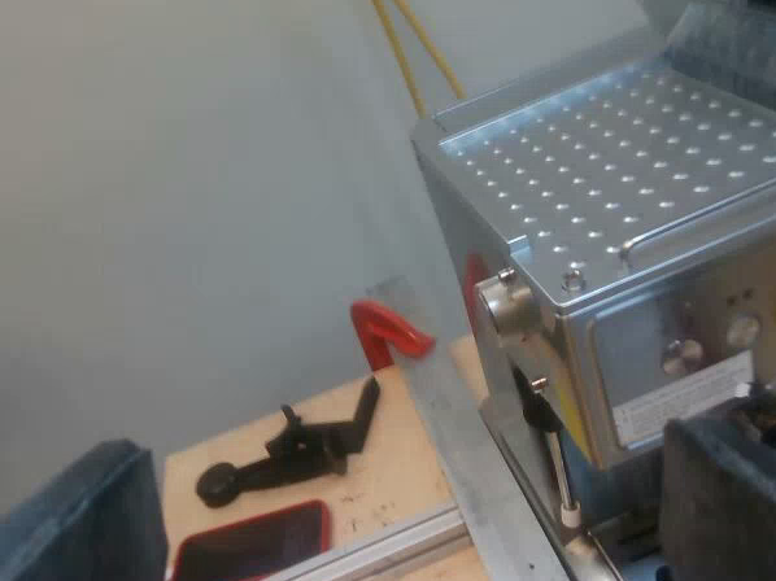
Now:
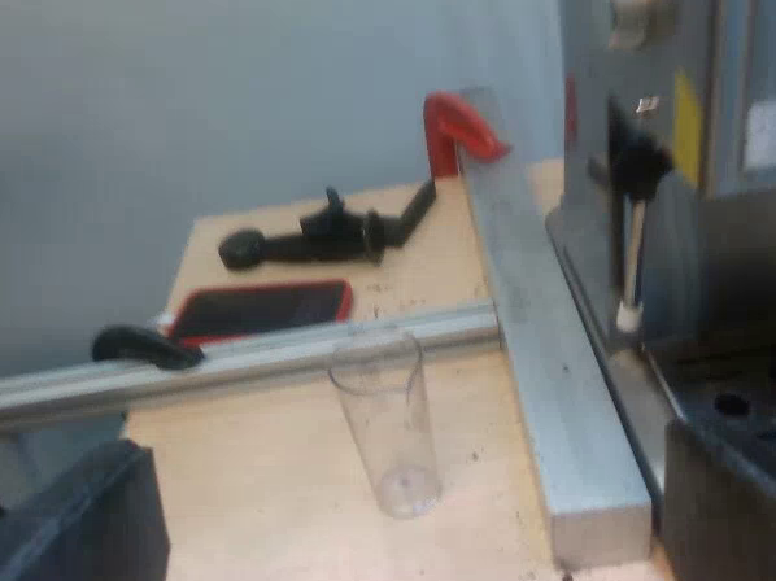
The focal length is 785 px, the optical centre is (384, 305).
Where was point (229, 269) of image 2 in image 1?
[210, 507]
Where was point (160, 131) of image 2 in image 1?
[113, 372]
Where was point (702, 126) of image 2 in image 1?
[582, 424]
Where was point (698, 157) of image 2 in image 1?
[586, 443]
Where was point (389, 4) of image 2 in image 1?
[300, 222]
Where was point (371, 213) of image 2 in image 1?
[328, 425]
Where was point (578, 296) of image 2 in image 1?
[525, 486]
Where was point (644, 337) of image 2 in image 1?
[587, 526]
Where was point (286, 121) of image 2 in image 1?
[228, 336]
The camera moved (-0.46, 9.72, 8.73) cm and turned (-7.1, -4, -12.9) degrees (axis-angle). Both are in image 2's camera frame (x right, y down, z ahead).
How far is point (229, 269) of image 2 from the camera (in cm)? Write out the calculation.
In image 1: (210, 507)
Lens distortion: small
Without the rotation = (210, 507) rotated by (7.1, 4, 12.9) degrees = (241, 369)
Parallax in y = 369 − 269 = 100 px
Pixels from centre = 369 − 305 = 64 px
Depth = (focal length × move down − pixels from centre × move ahead) ÷ parallax = (785 × 9.72 − 64 × 8.73) ÷ 100 = (7630.2 − 558.72) ÷ 100 = 7071.48 ÷ 100 = 70.7 cm
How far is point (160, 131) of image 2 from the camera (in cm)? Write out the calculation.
In image 1: (113, 372)
Lens distortion: small
Without the rotation = (113, 372) rotated by (7.1, 4, 12.9) degrees = (175, 220)
Parallax in y = 220 − 131 = 89 px
Pixels from centre = 220 − 305 = -85 px
Depth = (focal length × move down − pixels from centre × move ahead) ÷ parallax = (785 × 9.72 − (-85) × 8.73) ÷ 89 = (7630.2 − (-742.05)) ÷ 89 = 8372.25 ÷ 89 = 94.1 cm
